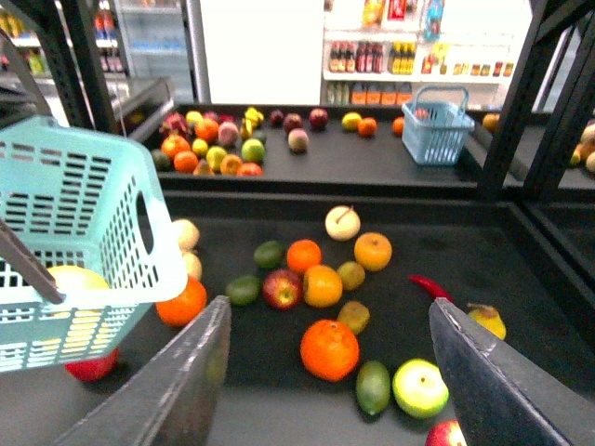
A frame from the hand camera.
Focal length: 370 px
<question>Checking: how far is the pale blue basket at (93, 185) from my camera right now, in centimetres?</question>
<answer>55 cm.</answer>
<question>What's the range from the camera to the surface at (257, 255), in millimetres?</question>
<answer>837 mm.</answer>
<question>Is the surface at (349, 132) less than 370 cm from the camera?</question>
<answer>Yes.</answer>
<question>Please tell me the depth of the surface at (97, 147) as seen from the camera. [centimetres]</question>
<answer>51 cm.</answer>
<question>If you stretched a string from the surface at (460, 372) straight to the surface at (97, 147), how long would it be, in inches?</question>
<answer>22 in.</answer>
